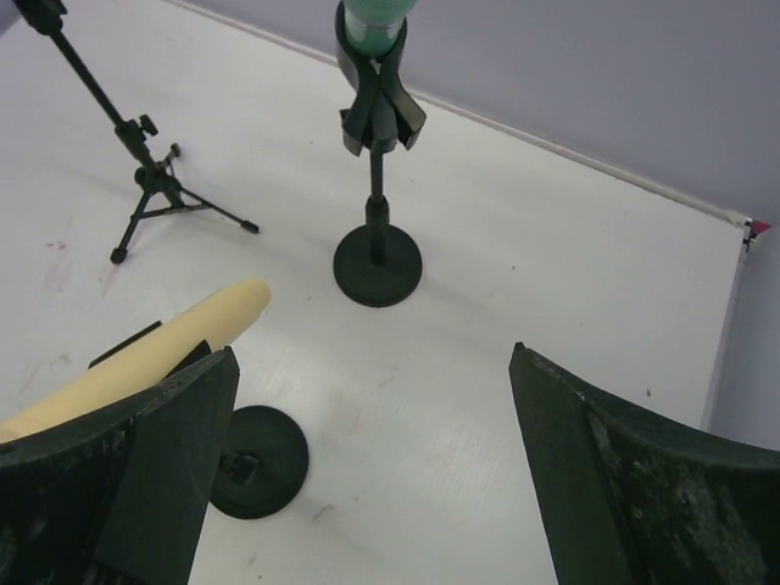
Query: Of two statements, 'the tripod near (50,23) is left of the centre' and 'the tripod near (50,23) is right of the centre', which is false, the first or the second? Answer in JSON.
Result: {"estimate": "the second"}
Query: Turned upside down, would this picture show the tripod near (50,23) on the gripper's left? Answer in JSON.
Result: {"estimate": "no"}
